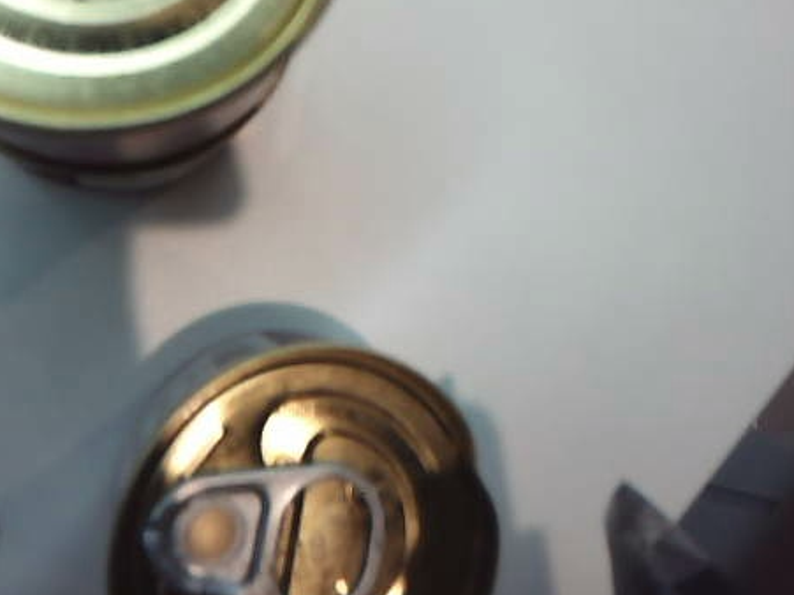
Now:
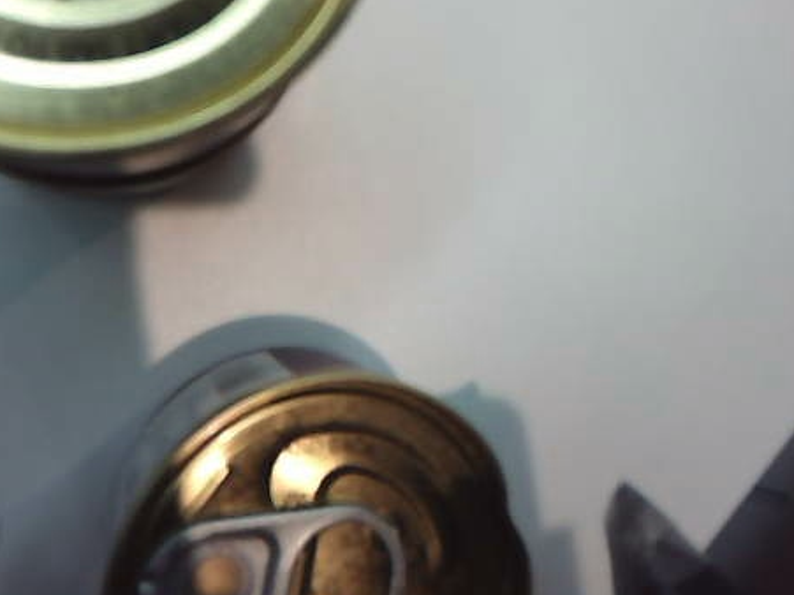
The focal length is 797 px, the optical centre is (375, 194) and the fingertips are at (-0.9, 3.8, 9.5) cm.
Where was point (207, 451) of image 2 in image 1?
[204, 413]
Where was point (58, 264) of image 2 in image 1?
[66, 256]
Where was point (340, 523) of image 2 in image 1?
[325, 480]
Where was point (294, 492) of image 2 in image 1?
[283, 452]
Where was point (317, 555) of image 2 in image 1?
[304, 510]
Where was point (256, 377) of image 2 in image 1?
[248, 350]
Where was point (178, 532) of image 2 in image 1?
[179, 486]
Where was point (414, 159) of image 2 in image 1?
[396, 158]
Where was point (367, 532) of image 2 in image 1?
[349, 489]
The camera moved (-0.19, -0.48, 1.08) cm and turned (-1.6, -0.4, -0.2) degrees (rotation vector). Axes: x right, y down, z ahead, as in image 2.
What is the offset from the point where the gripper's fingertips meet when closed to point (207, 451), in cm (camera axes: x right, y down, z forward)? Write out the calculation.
In image 1: (204, 413)
Lens distortion: small
Corrected for the turn = (204, 413) rotated by (1.6, 0.4, 0.2) degrees = (210, 388)
Disparity in y = 388 - 451 = -63 px
Pixels from centre = 388 - 194 = 194 px
Depth = (focal length * move down - pixels from centre * move ahead) / disparity = (797 * (-0.48) - 194 * 1.08) / (-63) = (-382.56 - 209.52) / (-63) = -592.08 / (-63) = 9.4 cm
Right of the camera = (x - centre x) * depth / focal length = (207 - 375) * 9.4 / 797 = -2.0 cm
Down from the camera = (y - centre y) * depth / focal length = (451 - 194) * 9.4 / 797 = 3.0 cm
From the fingertips = (right, down, depth) - fingertips = (-2.0, 3.0, 9.4) - (-0.9, 3.8, 9.5) = (-1.1, -0.8, -0.1) cm
Between the fingers? yes
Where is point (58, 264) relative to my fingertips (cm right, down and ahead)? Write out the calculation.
In image 1: (66, 256)
Lens distortion: small
Corrected for the turn = (66, 256) rotated by (1.6, 0.4, 0.2) degrees = (73, 232)
Disparity in y = 232 - 264 = -32 px
Pixels from centre = 232 - 194 = 38 px
Depth = (focal length * move down - pixels from centre * move ahead) / disparity = (797 * (-0.48) - 38 * 1.08) / (-32) = (-382.56 - 41.04) / (-32) = -423.6 / (-32) = 13.2 cm
Right of the camera = (x - centre x) * depth / focal length = (58 - 375) * 13.2 / 797 = -5.3 cm
Down from the camera = (y - centre y) * depth / focal length = (264 - 194) * 13.2 / 797 = 1.2 cm
From the fingertips = (right, down, depth) - fingertips = (-5.3, 1.2, 13.2) - (-0.9, 3.8, 9.5) = (-4.4, -2.6, 3.7) cm
Between the fingers? no
